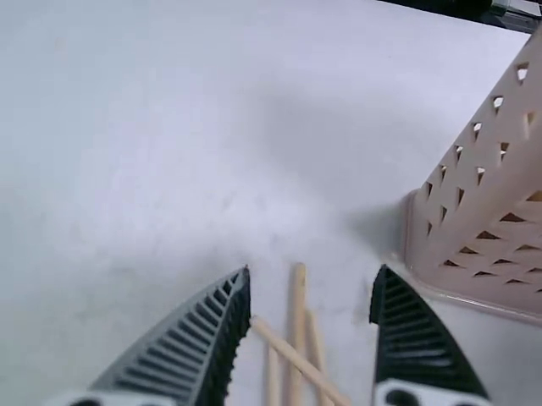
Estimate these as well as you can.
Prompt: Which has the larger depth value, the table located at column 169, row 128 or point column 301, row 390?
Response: The table located at column 169, row 128

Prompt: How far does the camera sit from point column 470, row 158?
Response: 17.2 centimeters

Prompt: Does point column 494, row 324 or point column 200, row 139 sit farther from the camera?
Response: Point column 200, row 139

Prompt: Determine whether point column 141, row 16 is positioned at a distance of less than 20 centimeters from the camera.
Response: No

